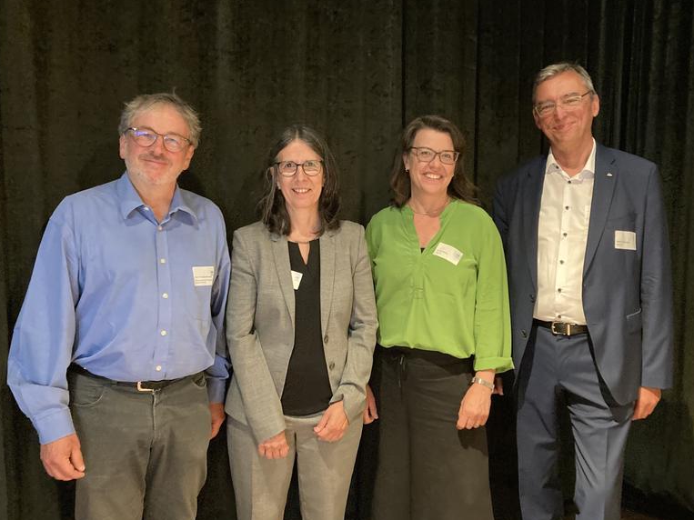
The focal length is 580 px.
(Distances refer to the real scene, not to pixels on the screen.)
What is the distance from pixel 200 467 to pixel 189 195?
0.91 metres

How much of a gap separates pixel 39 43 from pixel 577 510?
2625 millimetres

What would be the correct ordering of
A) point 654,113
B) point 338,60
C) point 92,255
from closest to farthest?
point 92,255 → point 338,60 → point 654,113

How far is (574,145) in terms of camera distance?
7.29ft

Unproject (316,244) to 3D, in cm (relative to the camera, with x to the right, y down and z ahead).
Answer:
(-10, -5, 198)

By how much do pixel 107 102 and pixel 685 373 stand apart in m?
3.01

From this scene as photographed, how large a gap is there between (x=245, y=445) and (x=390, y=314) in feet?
2.22

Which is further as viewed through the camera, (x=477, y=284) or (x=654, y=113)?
(x=654, y=113)

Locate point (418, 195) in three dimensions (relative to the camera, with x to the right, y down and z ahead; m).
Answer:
(0.27, -0.24, 2.16)

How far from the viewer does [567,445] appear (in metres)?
3.15

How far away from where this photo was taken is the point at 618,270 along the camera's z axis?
2.15 meters

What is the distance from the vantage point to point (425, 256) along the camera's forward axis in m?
2.05

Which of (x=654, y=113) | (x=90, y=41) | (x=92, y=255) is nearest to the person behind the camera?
(x=92, y=255)

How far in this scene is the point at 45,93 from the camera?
1957 millimetres

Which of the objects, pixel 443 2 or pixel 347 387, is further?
pixel 443 2

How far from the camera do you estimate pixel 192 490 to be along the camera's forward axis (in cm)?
188

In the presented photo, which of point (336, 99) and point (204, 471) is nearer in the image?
point (204, 471)

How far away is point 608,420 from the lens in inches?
86.1

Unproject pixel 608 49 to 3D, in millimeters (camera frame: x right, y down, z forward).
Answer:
(1410, -1133, 3117)

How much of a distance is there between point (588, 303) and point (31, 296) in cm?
188

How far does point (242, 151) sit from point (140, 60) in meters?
0.50

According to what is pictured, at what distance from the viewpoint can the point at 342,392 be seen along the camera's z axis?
1.90 m

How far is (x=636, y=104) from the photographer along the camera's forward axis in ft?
10.2
